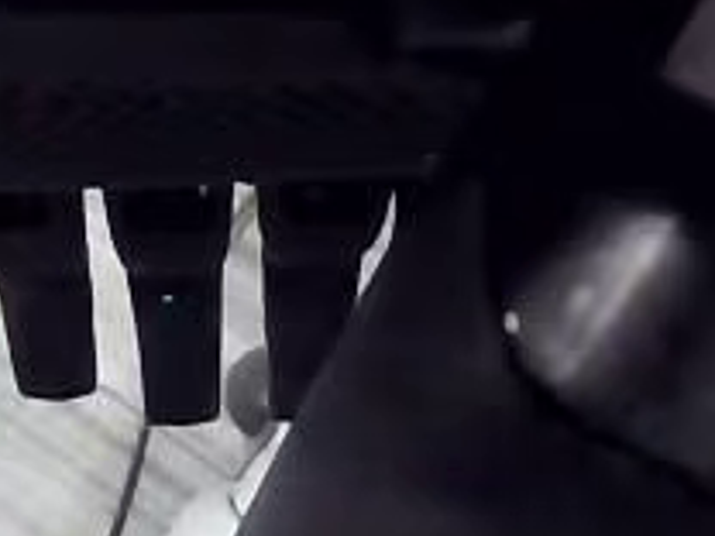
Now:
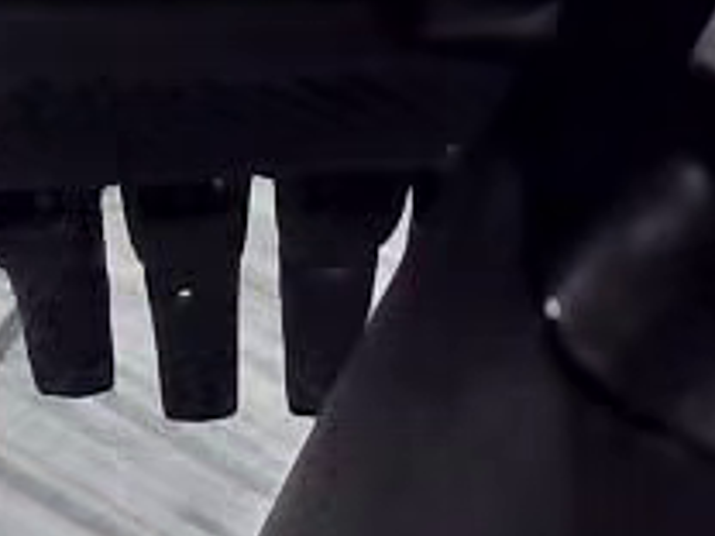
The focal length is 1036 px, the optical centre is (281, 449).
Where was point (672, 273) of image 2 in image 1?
on the gripper
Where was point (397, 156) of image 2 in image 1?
on the gripper
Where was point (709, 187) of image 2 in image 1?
on the gripper
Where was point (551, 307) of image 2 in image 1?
on the gripper
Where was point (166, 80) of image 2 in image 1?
on the gripper
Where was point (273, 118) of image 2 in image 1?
on the gripper
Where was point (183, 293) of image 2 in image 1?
on the gripper
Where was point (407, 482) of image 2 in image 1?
on the gripper
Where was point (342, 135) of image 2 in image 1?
on the gripper
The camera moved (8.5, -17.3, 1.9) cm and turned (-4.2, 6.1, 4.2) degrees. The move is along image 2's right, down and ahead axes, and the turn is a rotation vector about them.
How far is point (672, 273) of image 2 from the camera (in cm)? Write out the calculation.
In image 1: it moves with the camera, so can't triangulate
Estimated depth ~ 5.0 cm
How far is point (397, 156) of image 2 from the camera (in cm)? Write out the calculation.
In image 1: it moves with the camera, so can't triangulate
Estimated depth ~ 7.8 cm
